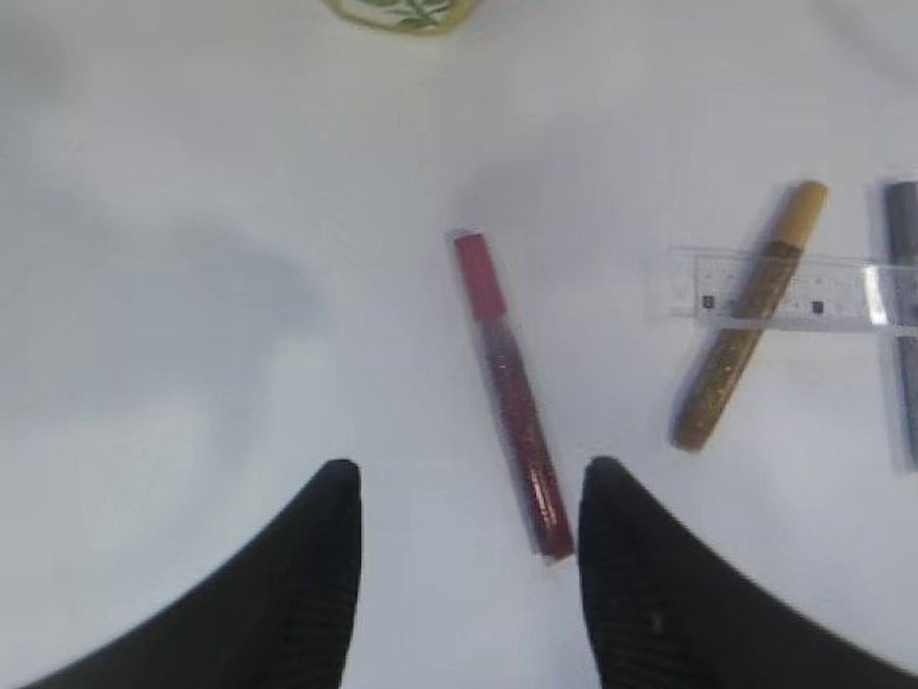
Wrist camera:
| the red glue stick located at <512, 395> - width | 0.6in |
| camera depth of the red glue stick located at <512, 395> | 10.5in |
